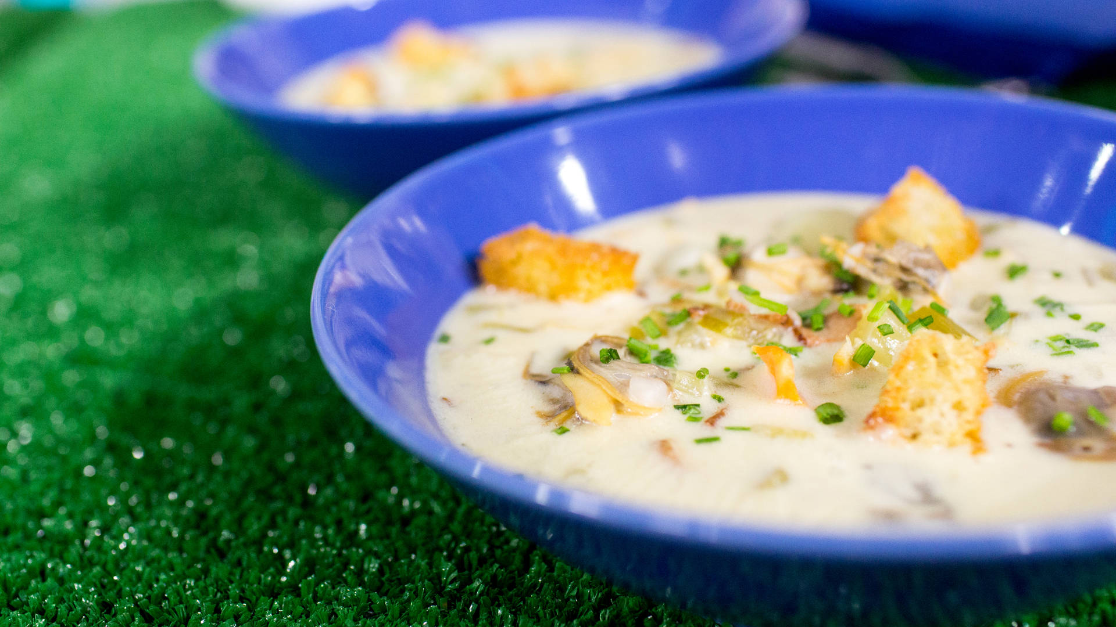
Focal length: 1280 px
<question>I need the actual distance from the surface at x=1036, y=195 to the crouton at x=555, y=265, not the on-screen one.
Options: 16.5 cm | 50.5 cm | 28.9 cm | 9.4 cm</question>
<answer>9.4 cm</answer>
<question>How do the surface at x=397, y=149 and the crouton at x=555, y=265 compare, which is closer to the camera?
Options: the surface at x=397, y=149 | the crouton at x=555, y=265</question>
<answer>the crouton at x=555, y=265</answer>
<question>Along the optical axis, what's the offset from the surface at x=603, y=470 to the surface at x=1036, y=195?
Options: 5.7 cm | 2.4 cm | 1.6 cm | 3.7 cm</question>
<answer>5.7 cm</answer>
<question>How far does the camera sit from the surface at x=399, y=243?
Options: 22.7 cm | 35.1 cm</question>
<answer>22.7 cm</answer>
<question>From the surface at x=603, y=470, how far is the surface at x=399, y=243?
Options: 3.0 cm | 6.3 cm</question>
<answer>6.3 cm</answer>
